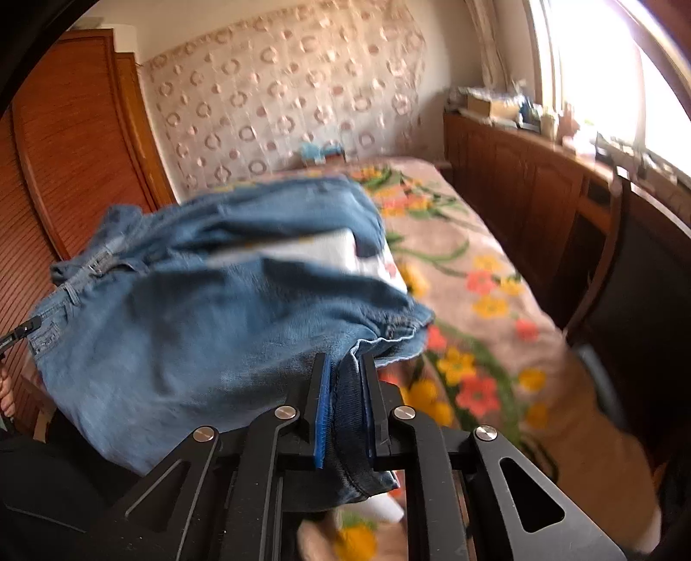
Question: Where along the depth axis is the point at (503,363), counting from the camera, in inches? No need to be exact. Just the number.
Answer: 15

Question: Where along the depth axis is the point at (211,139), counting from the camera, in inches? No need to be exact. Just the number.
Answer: 68

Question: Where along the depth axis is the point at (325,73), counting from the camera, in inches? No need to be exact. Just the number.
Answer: 58

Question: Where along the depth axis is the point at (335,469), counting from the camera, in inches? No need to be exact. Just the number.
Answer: 4

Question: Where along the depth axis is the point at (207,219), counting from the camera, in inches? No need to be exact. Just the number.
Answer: 11

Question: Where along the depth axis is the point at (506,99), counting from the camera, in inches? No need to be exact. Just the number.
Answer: 41

